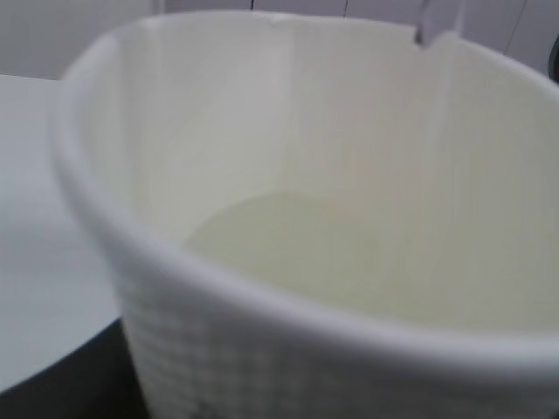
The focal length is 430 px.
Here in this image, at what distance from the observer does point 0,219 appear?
0.996ft

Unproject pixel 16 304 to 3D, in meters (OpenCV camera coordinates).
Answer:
(-0.150, 0.062, 0.248)

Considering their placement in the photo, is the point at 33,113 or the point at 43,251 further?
the point at 33,113

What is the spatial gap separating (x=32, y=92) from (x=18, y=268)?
11.18 inches

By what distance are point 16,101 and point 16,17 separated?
0.225 metres

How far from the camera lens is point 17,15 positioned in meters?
0.595

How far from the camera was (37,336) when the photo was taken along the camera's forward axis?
23.4 cm

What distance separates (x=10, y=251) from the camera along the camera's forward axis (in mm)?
281

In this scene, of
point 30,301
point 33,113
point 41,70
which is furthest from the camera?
point 41,70

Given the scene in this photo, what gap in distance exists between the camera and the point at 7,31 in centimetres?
60.2

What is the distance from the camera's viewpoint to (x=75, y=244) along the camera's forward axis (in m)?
0.295

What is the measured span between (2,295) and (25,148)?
0.176m

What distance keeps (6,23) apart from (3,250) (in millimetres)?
461

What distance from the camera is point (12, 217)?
0.307 metres

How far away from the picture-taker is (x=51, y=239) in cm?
29.6

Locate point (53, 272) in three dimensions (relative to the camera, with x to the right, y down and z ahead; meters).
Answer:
(-0.142, 0.049, 0.272)

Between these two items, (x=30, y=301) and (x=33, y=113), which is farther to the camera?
(x=33, y=113)

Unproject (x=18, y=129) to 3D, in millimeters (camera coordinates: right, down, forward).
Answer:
(-244, -61, 406)

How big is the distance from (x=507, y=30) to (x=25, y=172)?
1077 mm

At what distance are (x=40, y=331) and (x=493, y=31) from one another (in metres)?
1.117

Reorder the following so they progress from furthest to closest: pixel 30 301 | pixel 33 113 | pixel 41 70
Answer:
pixel 41 70 → pixel 33 113 → pixel 30 301

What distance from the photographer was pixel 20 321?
0.783 ft
